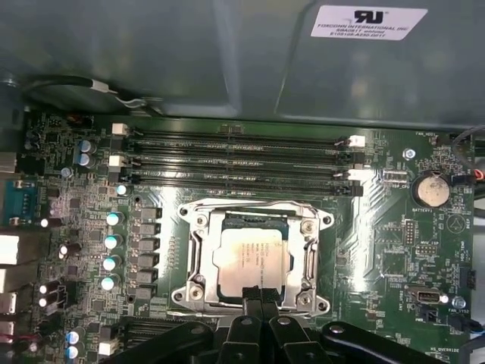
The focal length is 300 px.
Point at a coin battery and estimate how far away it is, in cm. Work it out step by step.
Position in the image: (432, 189)
Endpoints: (413, 190), (450, 190)
Size in pixels = 450 - 413 = 37 px
Physical size ≈ 2.3 cm
Distance = focal length · physical size / size in pixels = 300 · 2.3 / 37 = 18.6 cm
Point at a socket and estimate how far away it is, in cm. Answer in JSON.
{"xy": [198, 236], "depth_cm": 19.9}
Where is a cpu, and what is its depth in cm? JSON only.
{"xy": [251, 262], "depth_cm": 19.1}
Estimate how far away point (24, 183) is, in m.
0.203
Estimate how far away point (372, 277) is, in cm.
19.7
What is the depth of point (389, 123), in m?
0.197
